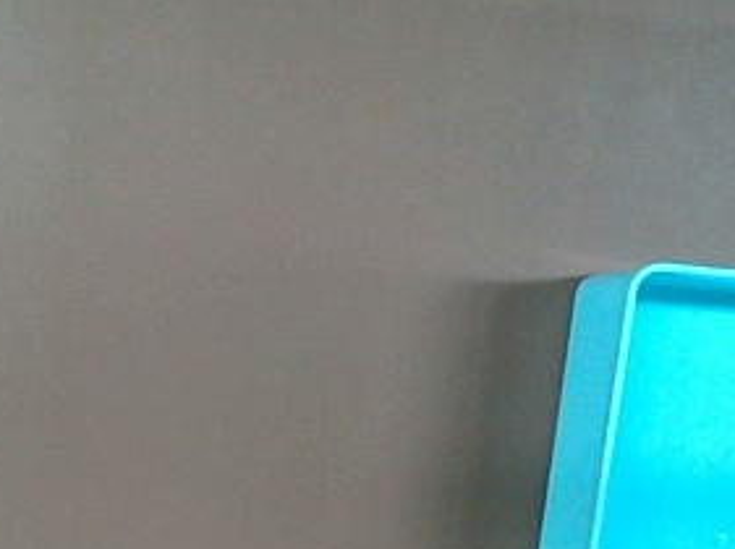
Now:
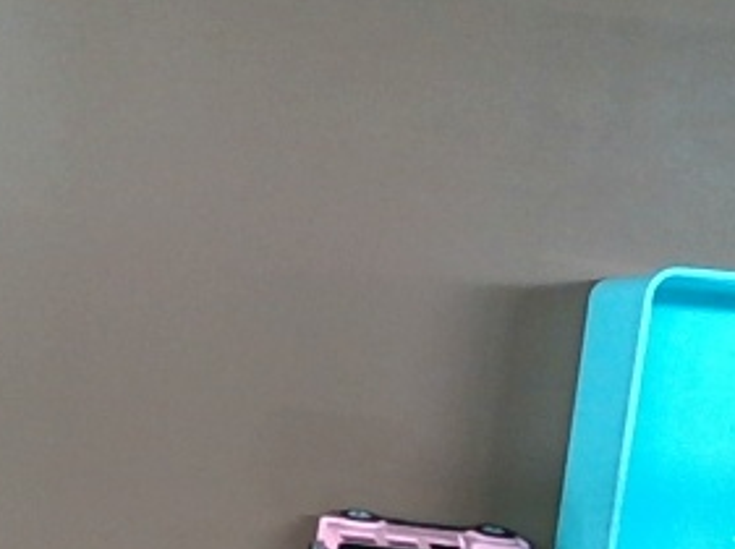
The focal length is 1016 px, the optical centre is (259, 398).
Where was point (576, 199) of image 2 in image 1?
[564, 196]
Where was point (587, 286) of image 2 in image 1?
[574, 282]
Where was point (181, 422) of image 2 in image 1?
[167, 417]
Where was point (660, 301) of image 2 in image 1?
[645, 298]
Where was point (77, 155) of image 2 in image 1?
[62, 149]
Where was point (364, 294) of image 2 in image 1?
[351, 289]
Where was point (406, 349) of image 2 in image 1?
[393, 345]
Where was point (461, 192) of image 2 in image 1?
[449, 187]
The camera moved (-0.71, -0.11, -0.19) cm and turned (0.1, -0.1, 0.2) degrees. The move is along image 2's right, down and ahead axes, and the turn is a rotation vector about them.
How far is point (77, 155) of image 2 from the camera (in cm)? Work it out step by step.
Same point in image 1: (62, 149)
Lens distortion: small
Without the rotation = (62, 149) rotated by (-0.1, 0.1, -0.2) degrees = (63, 152)
Parallax in x = 63 − 77 = -14 px
Pixels from centre = 63 − 259 = -196 px
Depth = (focal length × move right − pixels from centre × move ahead) ÷ parallax = (1016 × (-0.71) − (-196) × (-0.19)) ÷ (-14) = (-721.36 − 37.24) ÷ (-14) = -758.6 ÷ (-14) = 54.2 cm
